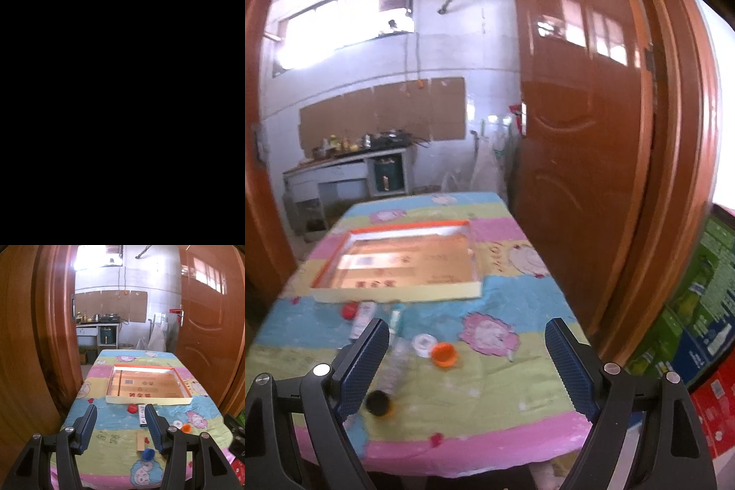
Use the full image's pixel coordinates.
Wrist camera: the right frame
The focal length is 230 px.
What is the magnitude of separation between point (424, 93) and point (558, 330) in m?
2.38

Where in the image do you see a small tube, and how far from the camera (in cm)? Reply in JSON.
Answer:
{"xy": [397, 318], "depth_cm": 30.2}

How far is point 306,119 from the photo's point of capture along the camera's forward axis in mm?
1615

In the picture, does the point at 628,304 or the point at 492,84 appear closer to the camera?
the point at 628,304

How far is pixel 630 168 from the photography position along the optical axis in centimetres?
47.4

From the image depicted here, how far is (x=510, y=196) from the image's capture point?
1825 mm

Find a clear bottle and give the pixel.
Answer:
(394, 362)

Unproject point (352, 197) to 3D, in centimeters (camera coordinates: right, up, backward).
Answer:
(-131.1, 48.1, -193.5)

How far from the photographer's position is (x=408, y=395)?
20.9 cm

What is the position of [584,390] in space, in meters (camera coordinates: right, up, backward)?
(0.035, -0.051, -0.067)

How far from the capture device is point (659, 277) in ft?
1.48

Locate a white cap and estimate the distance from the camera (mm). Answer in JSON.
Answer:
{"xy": [423, 343], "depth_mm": 264}

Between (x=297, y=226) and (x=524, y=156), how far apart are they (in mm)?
2244

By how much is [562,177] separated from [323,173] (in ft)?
6.04

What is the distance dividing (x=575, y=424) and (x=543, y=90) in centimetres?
106.3

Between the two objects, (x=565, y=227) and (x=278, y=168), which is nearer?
(x=565, y=227)

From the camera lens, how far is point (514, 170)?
1.79 m

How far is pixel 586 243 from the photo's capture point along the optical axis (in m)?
0.72

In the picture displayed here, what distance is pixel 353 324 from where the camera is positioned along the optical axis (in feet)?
0.94

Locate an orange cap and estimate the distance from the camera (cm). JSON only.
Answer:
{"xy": [445, 354], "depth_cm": 25.8}

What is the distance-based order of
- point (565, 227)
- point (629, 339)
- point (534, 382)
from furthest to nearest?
1. point (565, 227)
2. point (629, 339)
3. point (534, 382)
